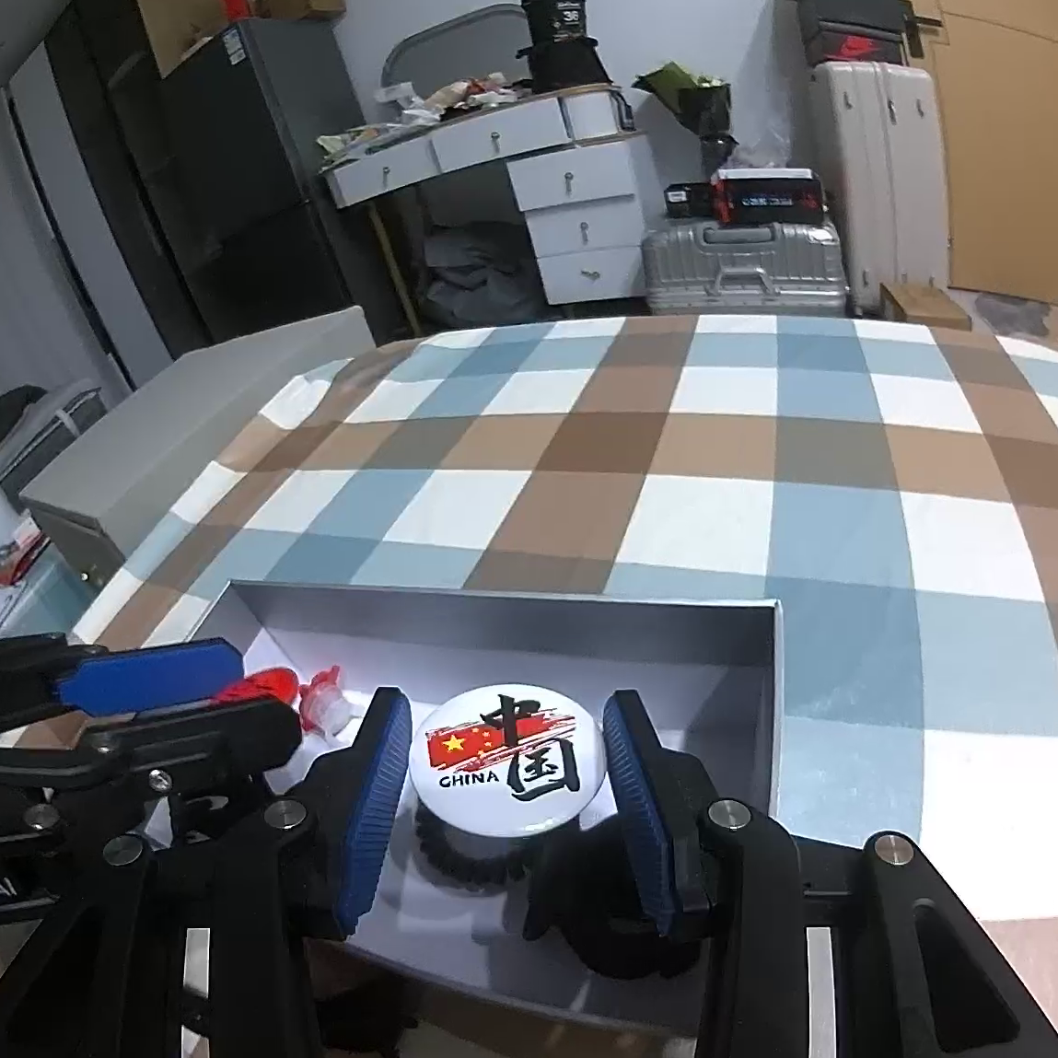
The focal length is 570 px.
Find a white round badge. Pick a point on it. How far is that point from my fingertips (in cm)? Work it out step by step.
Where the fingertips would meet: at (514, 713), depth ≈ 12.9 cm
White round badge: at (481, 784), depth ≈ 10.8 cm
Forward = object depth − fingertip depth = 10.8 − 12.9 = -2.1 cm
Right of the fingertips ≈ -0.7 cm
Down from the fingertips ≈ 0.9 cm
Distance = √(forward² + right² + down²) = √((-2.1)² + (-0.7)² + 0.9²) = 2.4 cm
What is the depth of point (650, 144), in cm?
140.7
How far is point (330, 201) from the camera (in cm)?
157.2
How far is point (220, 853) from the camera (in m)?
0.065
